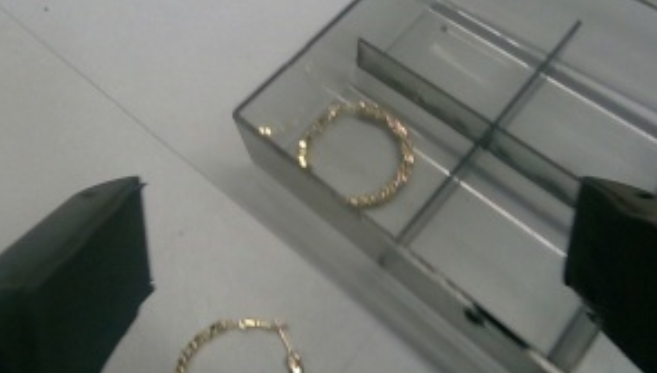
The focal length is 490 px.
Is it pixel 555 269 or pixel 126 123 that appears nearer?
pixel 555 269

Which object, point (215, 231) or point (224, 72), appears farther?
point (224, 72)

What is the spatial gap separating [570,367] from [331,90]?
0.124 metres

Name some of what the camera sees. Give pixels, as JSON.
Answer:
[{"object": "gold hoop earring", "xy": [356, 152]}, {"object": "clear divided box", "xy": [555, 72]}]

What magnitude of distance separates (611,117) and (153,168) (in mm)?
183

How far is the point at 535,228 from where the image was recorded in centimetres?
17.6

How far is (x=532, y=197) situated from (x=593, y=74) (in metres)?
0.064

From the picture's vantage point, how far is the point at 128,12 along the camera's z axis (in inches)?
8.96

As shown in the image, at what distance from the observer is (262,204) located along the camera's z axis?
185mm

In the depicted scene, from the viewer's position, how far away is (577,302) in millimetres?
166

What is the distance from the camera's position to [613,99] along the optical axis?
19.6 cm

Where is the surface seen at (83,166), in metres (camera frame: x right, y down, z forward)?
(-0.100, -0.008, 0.195)

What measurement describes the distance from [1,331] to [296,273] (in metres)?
0.119

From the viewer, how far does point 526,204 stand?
179 millimetres

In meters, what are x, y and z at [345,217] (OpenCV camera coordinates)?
(0.005, 0.009, 0.146)

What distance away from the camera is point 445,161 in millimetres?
187

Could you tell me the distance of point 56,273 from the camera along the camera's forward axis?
64mm
